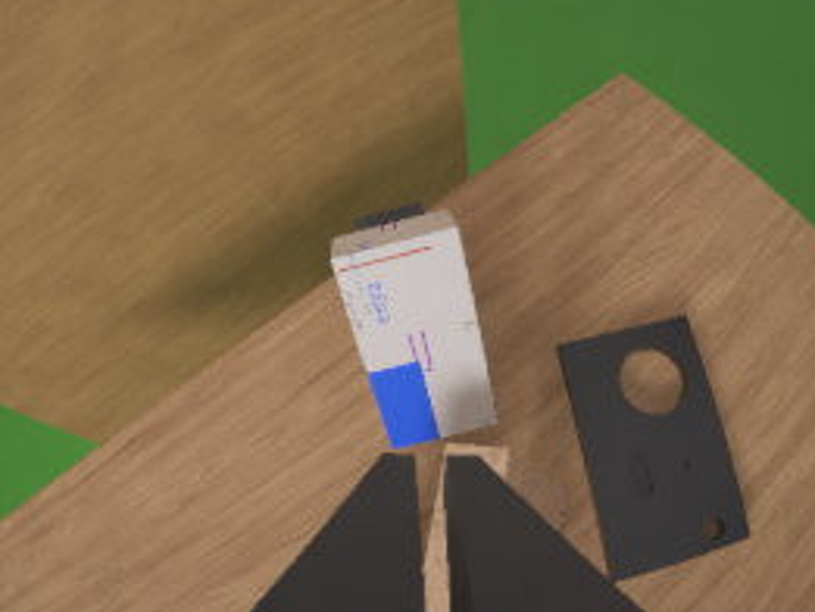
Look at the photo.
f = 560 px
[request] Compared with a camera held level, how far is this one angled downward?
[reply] Around 65 degrees.
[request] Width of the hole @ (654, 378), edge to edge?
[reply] Around 4.8 cm.
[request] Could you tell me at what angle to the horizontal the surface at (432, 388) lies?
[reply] Around 51 degrees.
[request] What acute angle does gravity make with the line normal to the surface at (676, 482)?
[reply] Around 1 degree.
